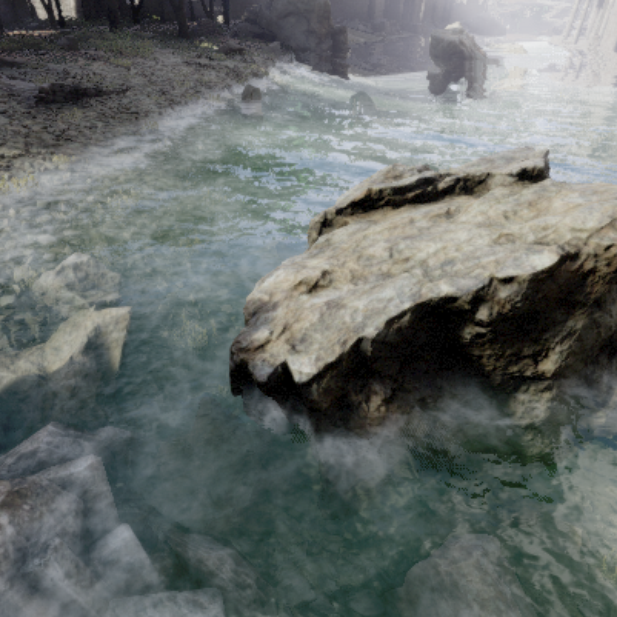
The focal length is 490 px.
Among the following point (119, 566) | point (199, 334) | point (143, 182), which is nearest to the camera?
point (119, 566)

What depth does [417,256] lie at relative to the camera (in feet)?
12.3

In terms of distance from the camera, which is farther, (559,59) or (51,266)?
(559,59)

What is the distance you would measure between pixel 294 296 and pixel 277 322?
33 cm

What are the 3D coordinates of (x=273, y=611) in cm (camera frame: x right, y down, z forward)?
(-27, 211, 356)

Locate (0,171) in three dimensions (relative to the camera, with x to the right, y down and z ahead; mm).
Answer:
(-4831, -2152, 7246)

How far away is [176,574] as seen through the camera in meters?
3.46

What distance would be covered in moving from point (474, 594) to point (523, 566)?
4.17 feet

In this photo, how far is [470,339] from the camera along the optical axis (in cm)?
359

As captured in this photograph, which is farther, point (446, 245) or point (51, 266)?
point (51, 266)

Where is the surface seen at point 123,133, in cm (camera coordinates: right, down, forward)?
(-389, -368, 985)

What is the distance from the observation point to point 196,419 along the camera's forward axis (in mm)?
4382

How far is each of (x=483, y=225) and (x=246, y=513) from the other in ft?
9.74

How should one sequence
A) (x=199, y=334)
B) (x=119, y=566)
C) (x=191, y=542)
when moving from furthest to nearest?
1. (x=199, y=334)
2. (x=191, y=542)
3. (x=119, y=566)

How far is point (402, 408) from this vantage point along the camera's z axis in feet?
11.8

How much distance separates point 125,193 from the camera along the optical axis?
298 inches

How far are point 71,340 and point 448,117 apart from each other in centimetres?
1865

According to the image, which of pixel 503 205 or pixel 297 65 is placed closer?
pixel 503 205

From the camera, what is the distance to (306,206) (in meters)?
9.40

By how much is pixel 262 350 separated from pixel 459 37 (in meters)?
30.4

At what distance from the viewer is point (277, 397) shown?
3385 mm

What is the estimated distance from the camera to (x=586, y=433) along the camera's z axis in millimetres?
4577

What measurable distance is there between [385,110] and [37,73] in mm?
12131
